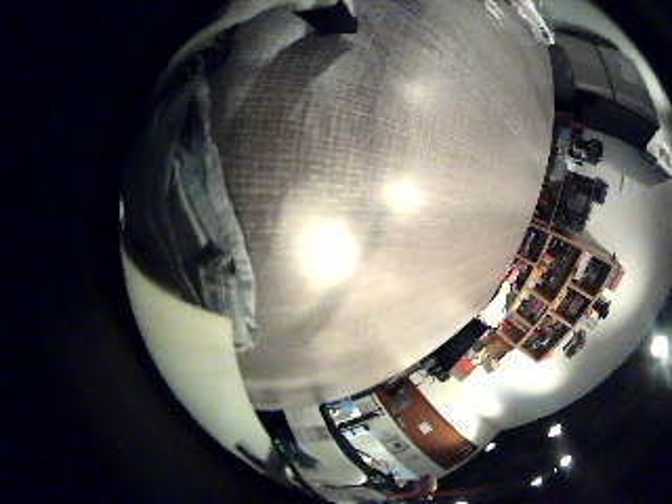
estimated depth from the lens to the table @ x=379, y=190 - 7.5 centimetres
